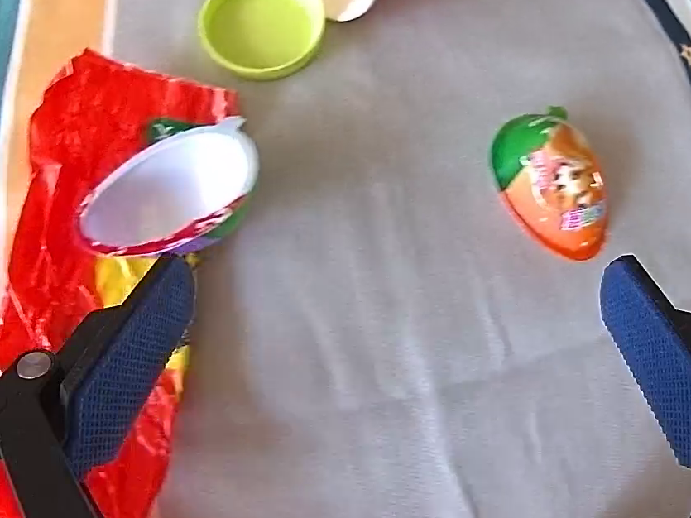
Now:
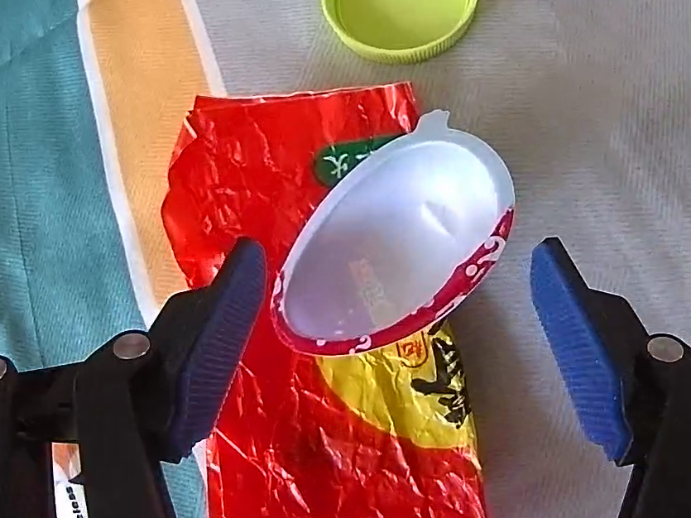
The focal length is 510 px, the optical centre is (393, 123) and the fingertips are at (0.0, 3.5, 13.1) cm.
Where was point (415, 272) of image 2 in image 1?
[171, 218]
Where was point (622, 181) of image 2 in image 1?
[369, 222]
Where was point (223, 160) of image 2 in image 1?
[84, 100]
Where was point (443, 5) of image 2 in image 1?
[286, 44]
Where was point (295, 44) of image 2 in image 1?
[172, 35]
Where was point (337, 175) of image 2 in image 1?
[157, 140]
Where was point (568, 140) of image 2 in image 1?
[338, 176]
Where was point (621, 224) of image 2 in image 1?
[356, 255]
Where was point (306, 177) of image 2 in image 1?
[137, 134]
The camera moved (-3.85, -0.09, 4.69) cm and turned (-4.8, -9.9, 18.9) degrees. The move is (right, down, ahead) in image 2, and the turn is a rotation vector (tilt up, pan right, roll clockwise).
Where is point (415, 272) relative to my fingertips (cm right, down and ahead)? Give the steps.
Match in image 1: (171, 218)
Lens distortion: too large to triangulate
Depth ≈ 11.5 cm
Right of the camera = (x - centre x) × depth / focal length = (415 - 393) × 11.5 / 510 = 0.5 cm
Down from the camera = (y - centre y) × depth / focal length = (272 - 123) × 11.5 / 510 = 3.4 cm
From the fingertips = (right, down, depth) - fingertips = (0.5, 3.4, 11.5) - (0.0, 3.5, 13.1) = (0.5, -0.1, -1.6) cm
Between the fingers? yes
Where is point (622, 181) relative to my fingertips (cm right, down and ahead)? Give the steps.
Match in image 1: (369, 222)
Lens distortion: too large to triangulate
Depth ≈ 15.0 cm
Right of the camera ≈ 7.3 cm
Down from the camera ≈ 1.9 cm
From the fingertips = (right, down, depth) - fingertips = (7.3, 1.9, 15.0) - (0.0, 3.5, 13.1) = (7.3, -1.6, 1.9) cm
Between the fingers? no
